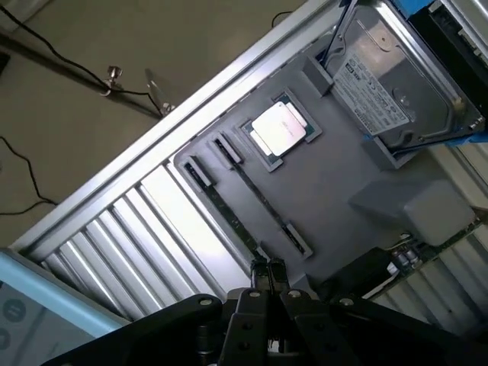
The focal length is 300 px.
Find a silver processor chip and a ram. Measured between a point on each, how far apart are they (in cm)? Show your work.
Silver processor chip: at (278, 127), depth ~ 28.7 cm
Ram: at (437, 241), depth ~ 16.0 cm
Offset in the image plane ~ 11.1 cm
Depth offset = 28.7 - 16.0 = 12.7 cm
Straight-line distance = sqrt(offset in the image plane**2 + depth offset**2) = sqrt(11.1**2 + 12.7**2) = 16.9 cm
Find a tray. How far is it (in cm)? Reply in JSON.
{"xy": [342, 183], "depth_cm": 29.6}
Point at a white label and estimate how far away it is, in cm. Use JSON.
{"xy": [370, 97], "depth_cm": 22.3}
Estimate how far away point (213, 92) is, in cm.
31.2
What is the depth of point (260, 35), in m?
1.151
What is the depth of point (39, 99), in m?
1.241
